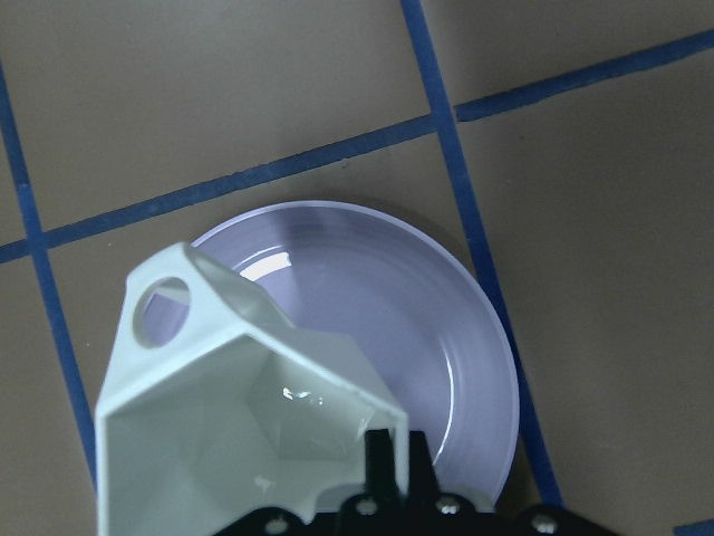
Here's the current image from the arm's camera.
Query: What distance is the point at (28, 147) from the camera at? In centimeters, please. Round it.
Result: About 29 cm.
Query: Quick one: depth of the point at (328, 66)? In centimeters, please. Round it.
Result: About 27 cm.
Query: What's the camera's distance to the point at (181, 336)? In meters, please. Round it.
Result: About 0.14 m.
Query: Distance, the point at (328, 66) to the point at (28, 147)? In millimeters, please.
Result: About 177 mm.
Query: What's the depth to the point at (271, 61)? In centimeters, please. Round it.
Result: About 28 cm.
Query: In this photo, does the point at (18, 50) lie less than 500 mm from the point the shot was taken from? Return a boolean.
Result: True
